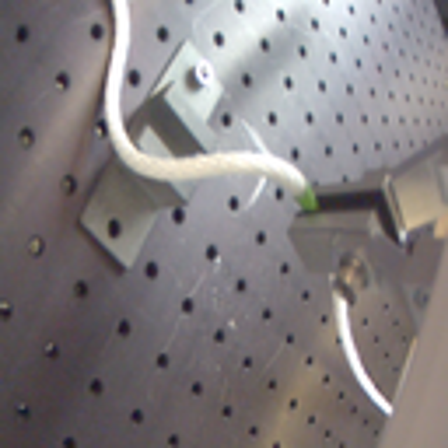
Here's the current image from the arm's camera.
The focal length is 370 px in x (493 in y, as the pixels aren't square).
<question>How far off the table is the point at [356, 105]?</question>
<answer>about 0 mm</answer>
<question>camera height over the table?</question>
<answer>about 162 mm</answer>
